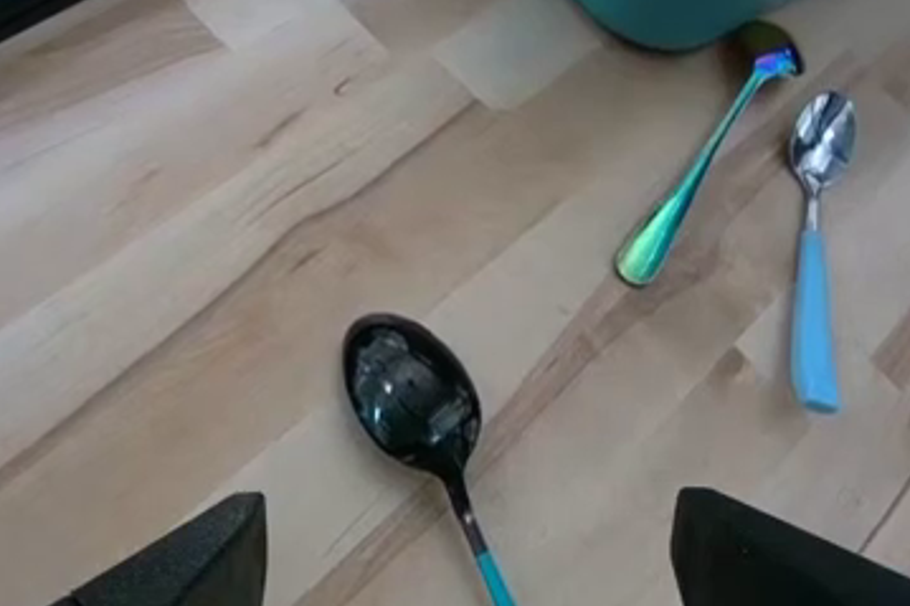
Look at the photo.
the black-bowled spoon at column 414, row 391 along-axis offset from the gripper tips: 16 centimeters
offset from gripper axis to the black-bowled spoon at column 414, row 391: left 1 centimeter, then down 4 centimeters
